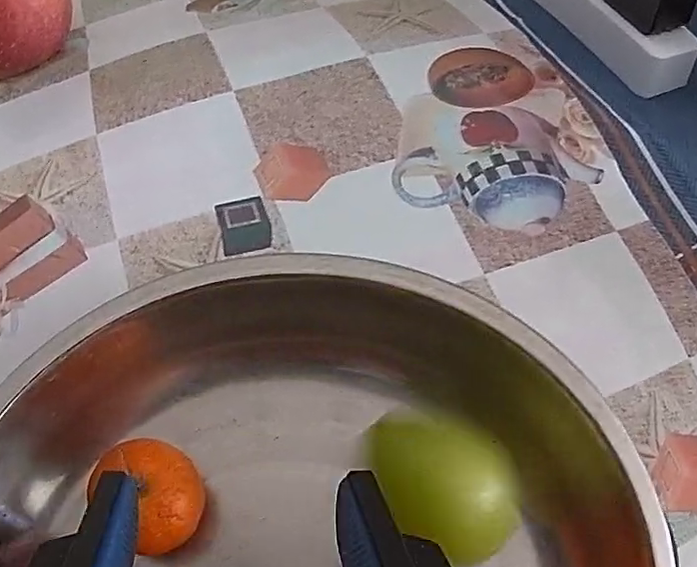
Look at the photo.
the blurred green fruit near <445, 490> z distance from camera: 17 cm
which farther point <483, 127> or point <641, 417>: point <483, 127>
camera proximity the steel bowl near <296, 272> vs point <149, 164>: the steel bowl near <296, 272>
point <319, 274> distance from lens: 20 cm
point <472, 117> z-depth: 26 cm
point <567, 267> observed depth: 23 cm
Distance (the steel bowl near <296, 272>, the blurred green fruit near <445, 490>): 8 cm
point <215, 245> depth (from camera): 24 cm
